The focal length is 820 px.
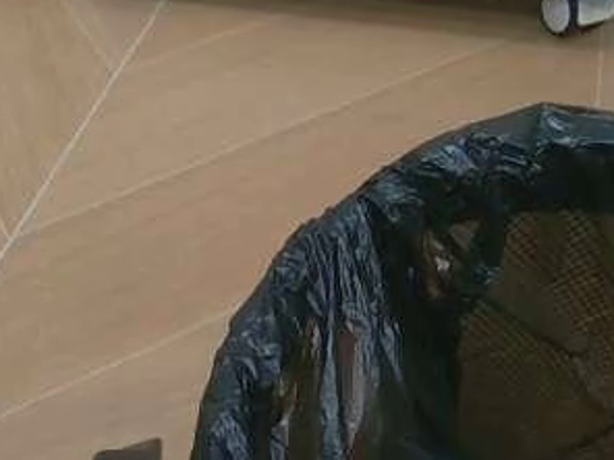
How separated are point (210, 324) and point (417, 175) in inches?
12.48

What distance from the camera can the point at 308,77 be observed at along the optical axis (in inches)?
27.84

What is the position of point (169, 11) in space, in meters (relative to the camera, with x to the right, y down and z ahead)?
(-0.132, -0.207, 0.777)

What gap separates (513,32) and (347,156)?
21.4 cm

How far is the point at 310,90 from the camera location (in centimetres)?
69.7

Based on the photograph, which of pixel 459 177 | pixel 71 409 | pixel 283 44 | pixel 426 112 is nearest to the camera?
pixel 459 177

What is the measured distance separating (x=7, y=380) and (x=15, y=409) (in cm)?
2.3

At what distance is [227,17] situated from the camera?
767mm

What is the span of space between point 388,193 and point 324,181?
0.385 m

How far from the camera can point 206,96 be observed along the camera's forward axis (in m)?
0.693

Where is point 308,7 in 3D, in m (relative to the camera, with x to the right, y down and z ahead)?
(-0.001, -0.207, 0.774)

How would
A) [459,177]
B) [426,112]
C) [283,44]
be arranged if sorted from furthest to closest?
[283,44] → [426,112] → [459,177]

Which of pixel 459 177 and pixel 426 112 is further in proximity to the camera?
pixel 426 112

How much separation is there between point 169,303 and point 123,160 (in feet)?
0.491

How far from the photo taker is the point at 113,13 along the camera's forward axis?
777mm

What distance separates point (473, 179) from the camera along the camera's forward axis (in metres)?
0.255

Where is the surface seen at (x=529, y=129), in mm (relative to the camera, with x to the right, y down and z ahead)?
(67, -30, 254)

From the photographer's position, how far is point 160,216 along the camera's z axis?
60.3 centimetres

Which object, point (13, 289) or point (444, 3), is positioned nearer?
point (13, 289)

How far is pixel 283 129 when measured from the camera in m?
0.664

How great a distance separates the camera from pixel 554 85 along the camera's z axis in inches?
27.39

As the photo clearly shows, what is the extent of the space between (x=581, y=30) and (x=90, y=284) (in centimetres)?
48.0

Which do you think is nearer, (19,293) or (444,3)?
(19,293)
